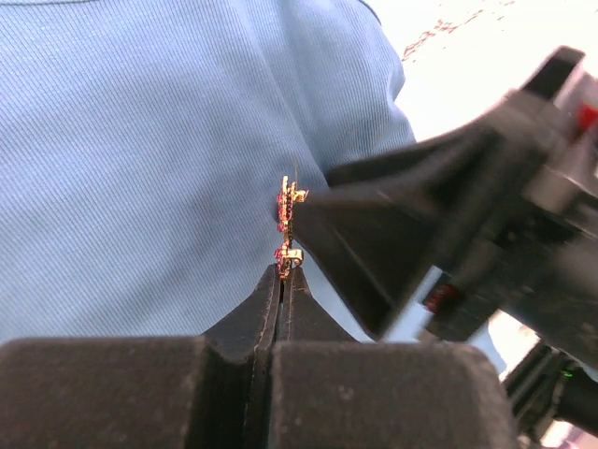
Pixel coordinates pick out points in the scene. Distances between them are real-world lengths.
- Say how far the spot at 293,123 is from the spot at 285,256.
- Looks like 3.5 in.
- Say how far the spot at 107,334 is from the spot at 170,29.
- Looks like 5.4 in.
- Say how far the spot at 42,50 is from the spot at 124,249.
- Looks like 3.2 in.
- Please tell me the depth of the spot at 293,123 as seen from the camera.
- About 7.4 in.
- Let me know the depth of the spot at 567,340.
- I'd estimate 4.6 in.
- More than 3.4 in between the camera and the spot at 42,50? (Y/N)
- Y
